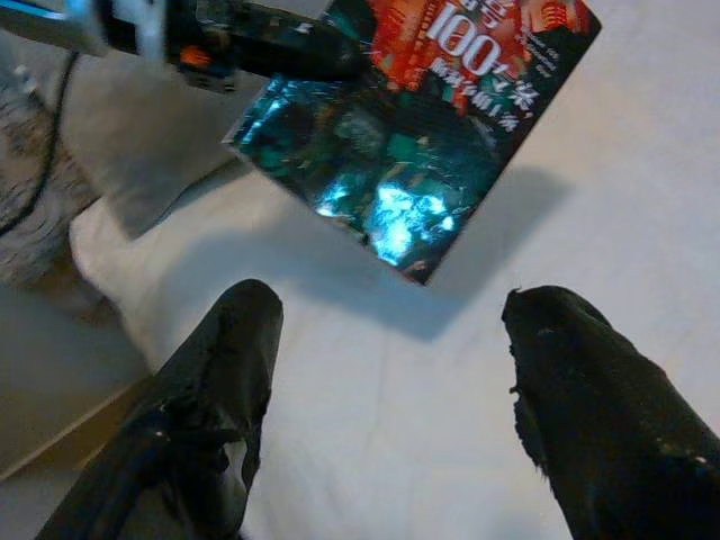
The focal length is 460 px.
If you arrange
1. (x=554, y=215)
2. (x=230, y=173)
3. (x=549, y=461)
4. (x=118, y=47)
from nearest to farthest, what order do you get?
(x=549, y=461) → (x=118, y=47) → (x=554, y=215) → (x=230, y=173)

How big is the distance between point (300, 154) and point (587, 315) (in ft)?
0.70

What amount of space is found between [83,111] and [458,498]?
44.2 cm

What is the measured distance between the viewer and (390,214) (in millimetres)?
273

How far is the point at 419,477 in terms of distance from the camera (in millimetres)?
266

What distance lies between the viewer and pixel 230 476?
68mm

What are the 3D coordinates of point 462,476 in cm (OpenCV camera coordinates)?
(5.8, 12.1, 26.0)

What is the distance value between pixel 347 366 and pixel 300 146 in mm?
151

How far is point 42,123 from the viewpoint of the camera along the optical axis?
0.48 metres

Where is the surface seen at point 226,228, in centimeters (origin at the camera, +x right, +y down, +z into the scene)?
(-13.1, -3.6, 43.7)

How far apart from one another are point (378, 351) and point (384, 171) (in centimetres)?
12.6

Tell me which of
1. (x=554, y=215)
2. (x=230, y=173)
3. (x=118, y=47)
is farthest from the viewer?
(x=230, y=173)

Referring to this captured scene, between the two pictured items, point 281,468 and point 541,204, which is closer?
point 281,468

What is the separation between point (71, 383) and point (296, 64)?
0.85 m

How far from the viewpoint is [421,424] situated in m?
0.28

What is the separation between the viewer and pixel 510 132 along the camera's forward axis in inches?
10.98

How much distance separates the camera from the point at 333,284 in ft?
1.18

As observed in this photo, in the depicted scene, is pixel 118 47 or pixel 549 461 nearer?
pixel 549 461

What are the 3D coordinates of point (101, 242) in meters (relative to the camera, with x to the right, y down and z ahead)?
(-0.286, -0.026, 0.495)

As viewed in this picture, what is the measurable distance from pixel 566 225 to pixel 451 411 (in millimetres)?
188

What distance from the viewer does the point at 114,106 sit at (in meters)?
0.41

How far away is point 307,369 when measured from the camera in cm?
32.5

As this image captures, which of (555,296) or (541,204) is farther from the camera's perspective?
(541,204)
